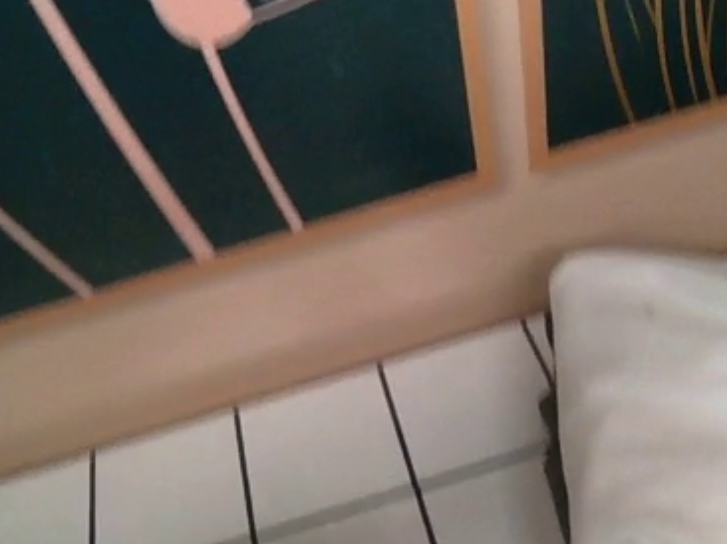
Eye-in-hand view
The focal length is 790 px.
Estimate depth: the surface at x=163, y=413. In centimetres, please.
About 52.2 centimetres.
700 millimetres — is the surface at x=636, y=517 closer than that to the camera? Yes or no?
Yes
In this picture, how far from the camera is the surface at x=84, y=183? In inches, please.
Roughly 16.2 inches from the viewpoint.
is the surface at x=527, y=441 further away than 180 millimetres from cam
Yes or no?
Yes
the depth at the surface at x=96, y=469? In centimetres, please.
Maybe 50.9 centimetres.
